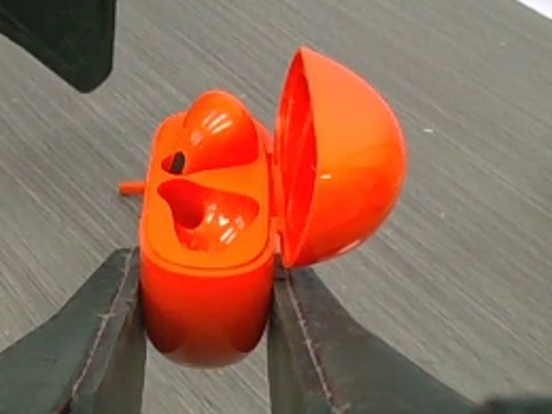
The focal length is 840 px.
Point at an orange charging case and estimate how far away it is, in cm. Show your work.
Position in the image: (245, 194)
Edge pixels: (143, 297), (365, 84)
Size in pixels = √((365 − 143)² + (297 − 84)²) = 308 px
Actual size ≈ 4.7 cm
Distance from the camera = focal length × actual size / size in pixels = 840 × 4.7 / 308 = 12.8 cm
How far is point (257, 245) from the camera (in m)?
0.12
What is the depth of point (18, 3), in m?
0.24
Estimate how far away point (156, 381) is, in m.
0.33
